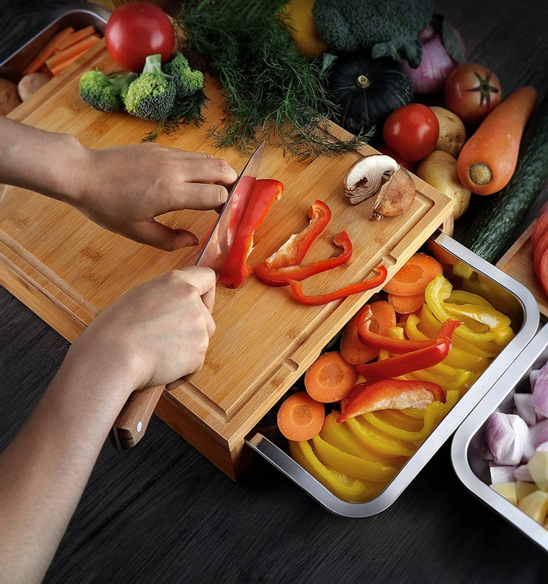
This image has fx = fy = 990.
Between the second stainless steel tray seen at <448, 421> and the point at <158, 113>, the greater distance from the camera belongs to the point at <158, 113>.
From the look of it, the red bell pepper seen at <248, 231> is 837 millimeters from the camera.
The straight-line distance between the yellow bell pepper slice seen at <332, 476> and the kitchen knife seen at <211, 260> is 199 millimeters.
Measured from the camera, the kitchen knife seen at <211, 260> is 802 millimeters away.
